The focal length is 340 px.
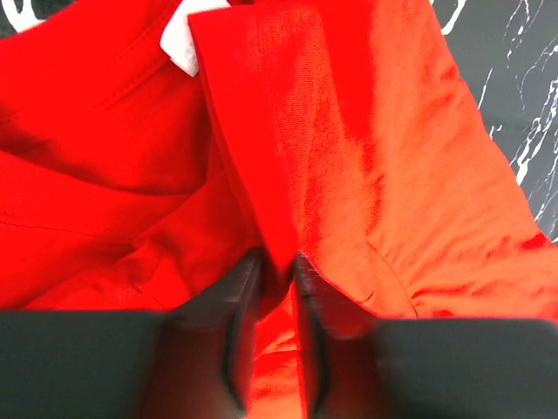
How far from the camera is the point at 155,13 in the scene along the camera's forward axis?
112 millimetres

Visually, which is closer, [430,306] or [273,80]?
[273,80]

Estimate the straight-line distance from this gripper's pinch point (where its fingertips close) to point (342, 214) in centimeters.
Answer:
4.1

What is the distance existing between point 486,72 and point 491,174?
6.5cm

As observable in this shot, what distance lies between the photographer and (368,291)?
0.671 feet

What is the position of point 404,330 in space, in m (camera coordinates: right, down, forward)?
(0.012, 0.011, 0.032)

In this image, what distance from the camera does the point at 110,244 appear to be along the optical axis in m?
0.138

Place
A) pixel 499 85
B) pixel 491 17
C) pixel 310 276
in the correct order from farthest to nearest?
pixel 499 85, pixel 491 17, pixel 310 276

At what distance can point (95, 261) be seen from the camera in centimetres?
13.8

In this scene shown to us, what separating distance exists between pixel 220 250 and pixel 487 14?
7.43 inches

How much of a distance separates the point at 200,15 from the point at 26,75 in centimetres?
5.8

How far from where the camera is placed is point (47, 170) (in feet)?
0.384

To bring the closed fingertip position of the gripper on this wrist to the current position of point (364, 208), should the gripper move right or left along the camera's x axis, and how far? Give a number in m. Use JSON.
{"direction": "right", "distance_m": 0.048}

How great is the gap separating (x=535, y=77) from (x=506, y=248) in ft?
0.426

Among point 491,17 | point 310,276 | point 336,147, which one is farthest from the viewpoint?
point 491,17

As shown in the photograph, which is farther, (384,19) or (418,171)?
(418,171)

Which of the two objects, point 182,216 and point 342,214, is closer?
point 182,216

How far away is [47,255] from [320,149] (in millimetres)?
117

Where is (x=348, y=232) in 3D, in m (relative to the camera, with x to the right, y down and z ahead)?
(0.035, 0.010, 0.174)

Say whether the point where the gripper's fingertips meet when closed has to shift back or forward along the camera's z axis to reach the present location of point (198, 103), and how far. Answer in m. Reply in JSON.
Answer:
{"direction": "back", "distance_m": 0.018}

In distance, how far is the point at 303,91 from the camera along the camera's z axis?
134mm

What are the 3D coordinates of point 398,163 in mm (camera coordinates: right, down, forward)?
(64, -26, 183)

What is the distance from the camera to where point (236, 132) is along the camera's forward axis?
12.6 cm

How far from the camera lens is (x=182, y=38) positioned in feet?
0.380

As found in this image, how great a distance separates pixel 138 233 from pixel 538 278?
0.364 metres

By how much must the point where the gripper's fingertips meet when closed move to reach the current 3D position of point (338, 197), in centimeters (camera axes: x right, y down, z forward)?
(3.0, -2.6, 1.3)

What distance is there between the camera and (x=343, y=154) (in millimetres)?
158
